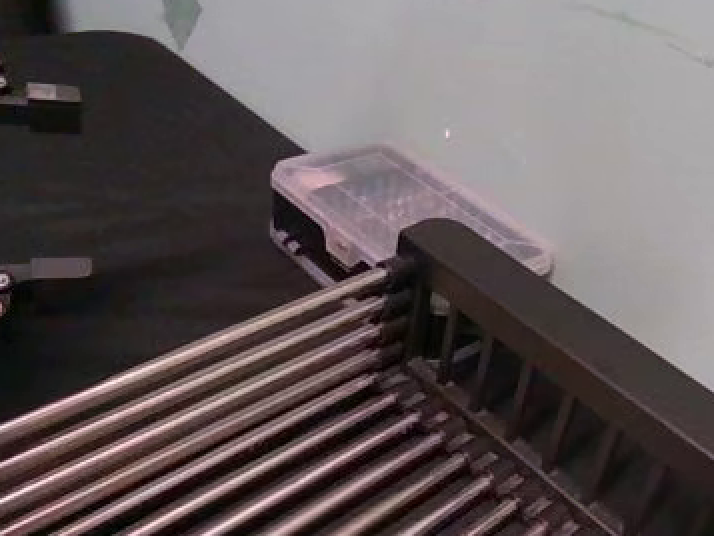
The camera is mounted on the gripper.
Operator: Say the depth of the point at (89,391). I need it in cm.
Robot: About 28.1 cm from the camera.
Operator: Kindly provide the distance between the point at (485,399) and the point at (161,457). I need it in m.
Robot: Around 0.141 m.
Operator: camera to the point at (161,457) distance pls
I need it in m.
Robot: Estimated at 0.321 m.
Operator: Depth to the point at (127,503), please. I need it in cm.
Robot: Maybe 31.7 cm.
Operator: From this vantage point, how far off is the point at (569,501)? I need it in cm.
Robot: The camera is 32.1 cm from the point at (569,501).
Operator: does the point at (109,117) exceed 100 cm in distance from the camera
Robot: no
